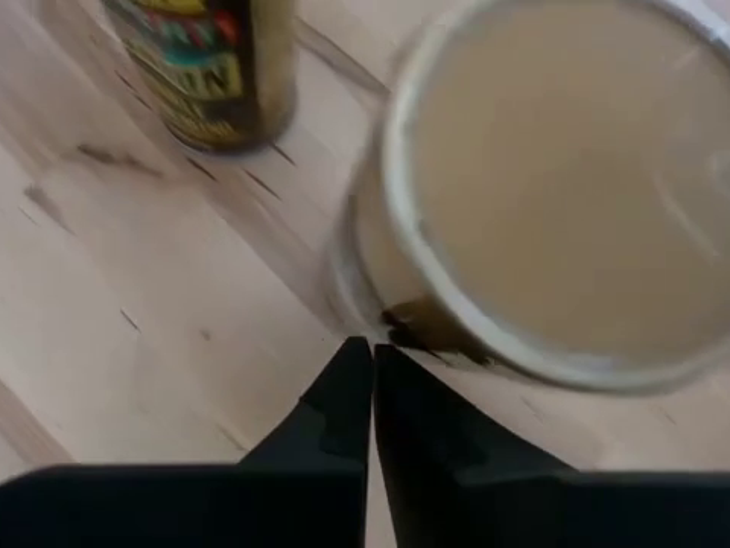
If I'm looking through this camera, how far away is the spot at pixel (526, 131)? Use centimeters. 6.9
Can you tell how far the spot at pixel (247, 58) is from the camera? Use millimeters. 119
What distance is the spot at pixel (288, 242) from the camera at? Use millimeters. 171
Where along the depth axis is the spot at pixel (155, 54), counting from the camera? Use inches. 4.5
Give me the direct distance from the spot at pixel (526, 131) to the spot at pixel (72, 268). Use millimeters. 151
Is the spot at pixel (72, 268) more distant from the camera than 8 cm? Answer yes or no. yes
